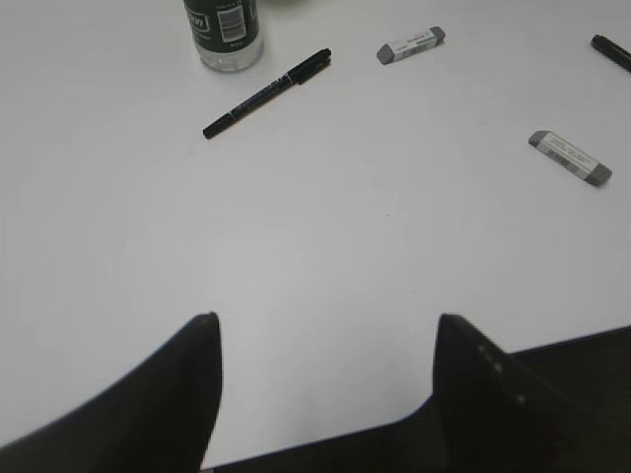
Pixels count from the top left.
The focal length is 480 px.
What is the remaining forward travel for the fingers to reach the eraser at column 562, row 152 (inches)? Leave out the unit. 11.3
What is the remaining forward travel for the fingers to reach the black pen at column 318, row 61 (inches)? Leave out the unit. 14.3
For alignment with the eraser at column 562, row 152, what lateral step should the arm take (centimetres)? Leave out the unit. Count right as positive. +19.4
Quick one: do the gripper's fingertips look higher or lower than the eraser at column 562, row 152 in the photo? lower
